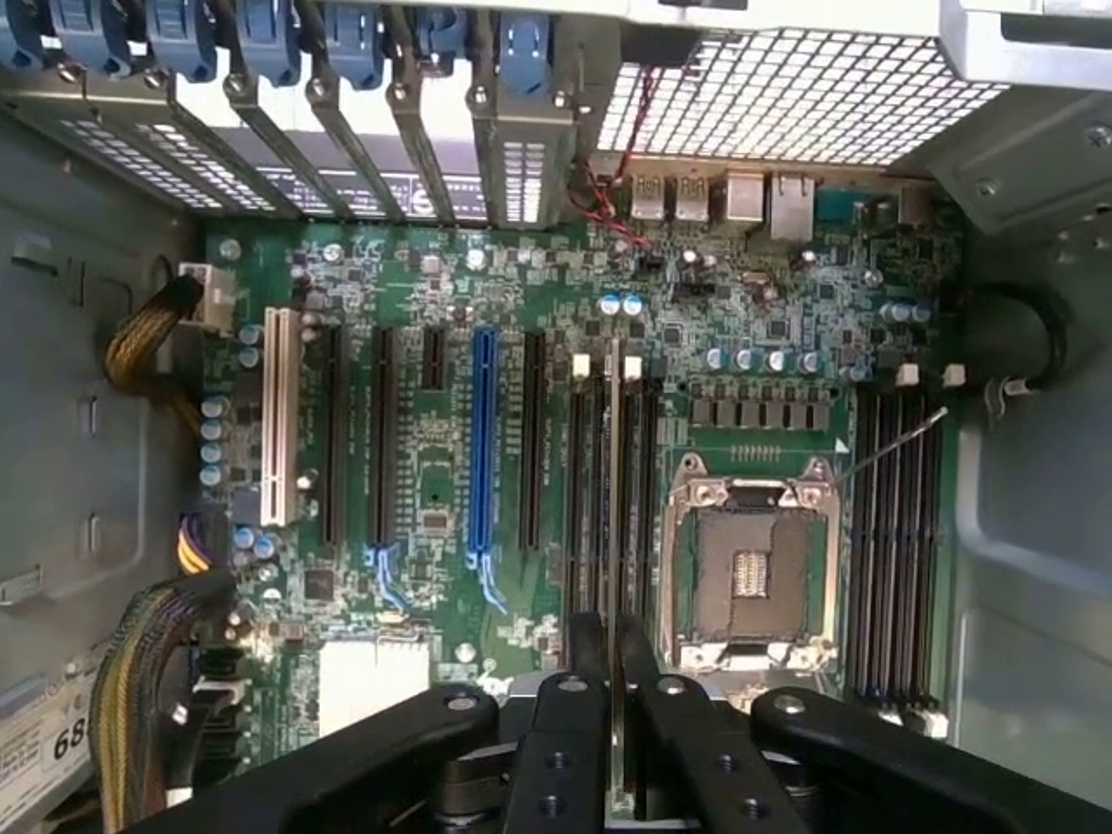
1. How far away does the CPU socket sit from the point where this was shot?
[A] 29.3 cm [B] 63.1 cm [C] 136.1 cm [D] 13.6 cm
A
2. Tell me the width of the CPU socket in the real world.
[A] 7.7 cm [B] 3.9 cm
A
